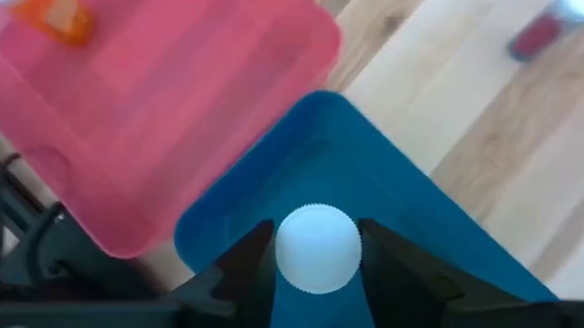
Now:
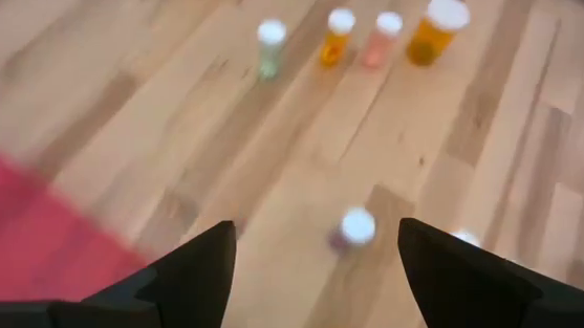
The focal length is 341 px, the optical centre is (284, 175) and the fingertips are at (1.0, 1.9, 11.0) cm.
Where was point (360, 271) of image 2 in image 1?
[546, 85]
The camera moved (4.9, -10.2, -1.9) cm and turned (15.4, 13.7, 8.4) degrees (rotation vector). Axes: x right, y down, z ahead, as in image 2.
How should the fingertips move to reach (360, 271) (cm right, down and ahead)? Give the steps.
Same point in image 1: (546, 85)
Lens distortion: small
Without the rotation = (546, 85) rotated by (-15.4, -13.7, -8.4) degrees = (421, 159)
Shift in y = 159 - 271 = -112 px
Pixels from centre = 159 - 175 = -16 px
Depth = (focal length * move down - pixels from centre * move ahead) / shift = (341 * (-10.2) - (-16) * (-1.9)) / (-112) = (-3478.2 - 30.4) / (-112) = -3508.6 / (-112) = 31.3 cm
Right of the camera = (x - centre x) * depth / focal length = (360 - 284) * 31.3 / 341 = 7.0 cm
Down from the camera = (y - centre y) * depth / focal length = (271 - 175) * 31.3 / 341 = 8.8 cm
From the fingertips = (right, down, depth) - fingertips = (7.0, 8.8, 31.3) - (1.0, 1.9, 11.0) = (6.0, 6.9, 20.3) cm
Would the fingertips close on that exact spot? no
